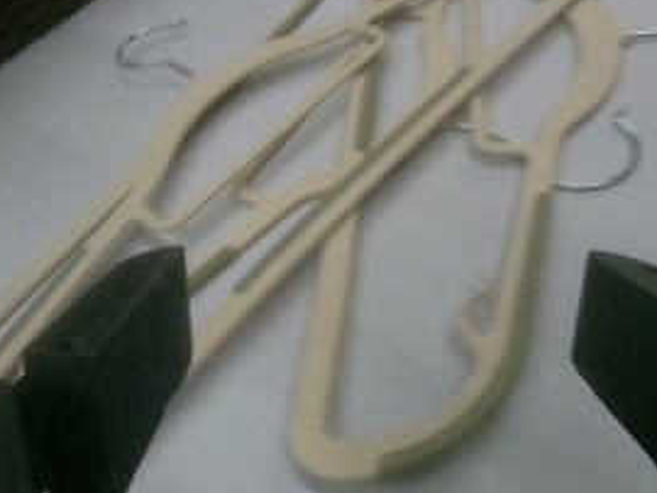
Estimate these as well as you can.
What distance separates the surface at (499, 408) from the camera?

Roughly 16.6 centimeters.

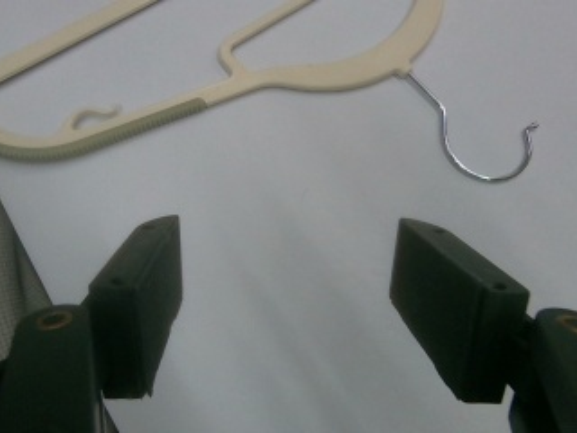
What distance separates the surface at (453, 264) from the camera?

Roughly 8.1 centimeters.

